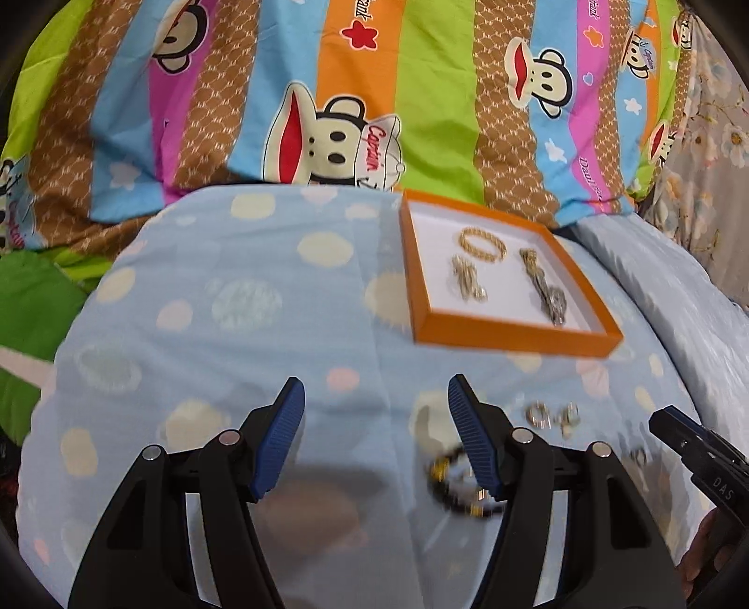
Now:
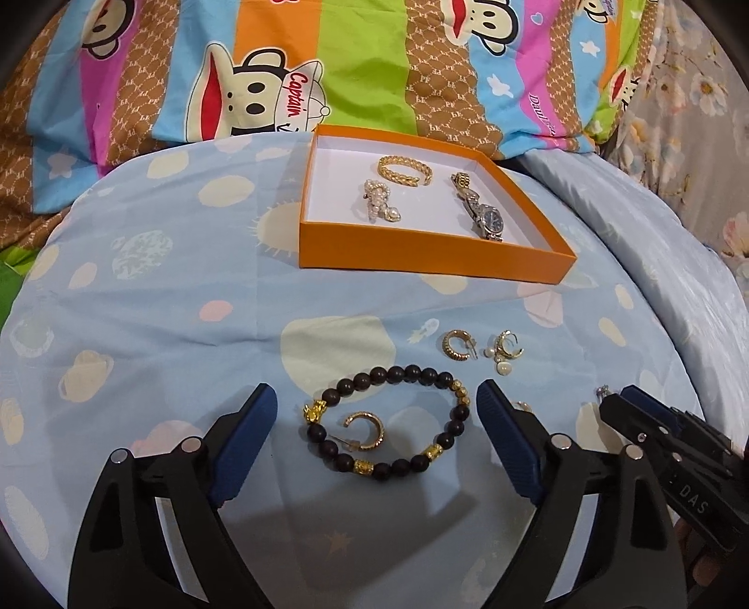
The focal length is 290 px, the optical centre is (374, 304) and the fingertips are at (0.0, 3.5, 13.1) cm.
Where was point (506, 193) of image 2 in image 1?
[566, 271]
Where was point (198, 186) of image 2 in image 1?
[295, 239]
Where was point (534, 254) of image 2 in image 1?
[592, 337]
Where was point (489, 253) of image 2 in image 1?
[559, 337]
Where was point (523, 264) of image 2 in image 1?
[582, 344]
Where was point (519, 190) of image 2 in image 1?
[577, 268]
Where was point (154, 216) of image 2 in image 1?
[252, 263]
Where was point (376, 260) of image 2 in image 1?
[475, 340]
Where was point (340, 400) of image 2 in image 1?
[456, 462]
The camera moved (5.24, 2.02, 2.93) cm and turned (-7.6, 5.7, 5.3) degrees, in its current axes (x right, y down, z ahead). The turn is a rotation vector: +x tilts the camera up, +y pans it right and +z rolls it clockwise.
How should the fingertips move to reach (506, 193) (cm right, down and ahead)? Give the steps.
In image 1: (566, 271)
Lens distortion: too large to triangulate
Estimated depth ≈ 27.1 cm
Right of the camera ≈ 14.2 cm
Down from the camera ≈ -11.8 cm
Offset = (right, down, depth) - fingertips = (14.2, -11.8, 27.1) - (0.0, 3.5, 13.1) = (14.2, -15.3, 14.0) cm
Is that point where the fingertips would close? no
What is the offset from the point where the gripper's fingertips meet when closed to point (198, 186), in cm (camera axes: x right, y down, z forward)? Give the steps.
In image 1: (295, 239)
Lens distortion: too large to triangulate
Estimated depth ≈ 20.7 cm
Right of the camera ≈ -15.6 cm
Down from the camera ≈ -10.4 cm
Offset = (right, down, depth) - fingertips = (-15.6, -10.4, 20.7) - (0.0, 3.5, 13.1) = (-15.6, -13.9, 7.6) cm
Is that point where the fingertips would close? no
